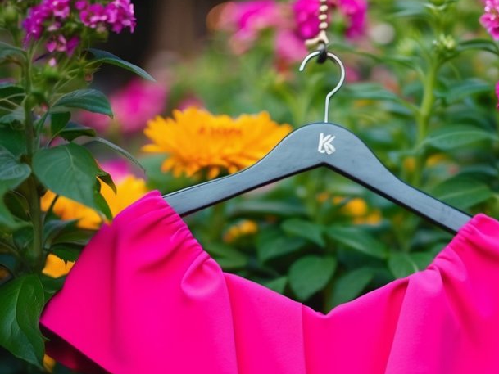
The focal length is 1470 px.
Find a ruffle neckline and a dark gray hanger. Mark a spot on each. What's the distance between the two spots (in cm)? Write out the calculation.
Ruffle neckline: pixel (292, 342), depth ≈ 183.9 cm
Dark gray hanger: pixel (312, 157), depth ≈ 186.2 cm
Difference in the image plane ≈ 23.7 cm
Depth difference = 186.2 − 183.9 = 2.3 cm
Distance = √(difference in the image plane² + depth difference²) = √(23.7² + 2.3²) = 23.8 cm
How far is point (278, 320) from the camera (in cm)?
184.1
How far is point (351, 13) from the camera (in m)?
2.291
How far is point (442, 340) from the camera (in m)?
1.824
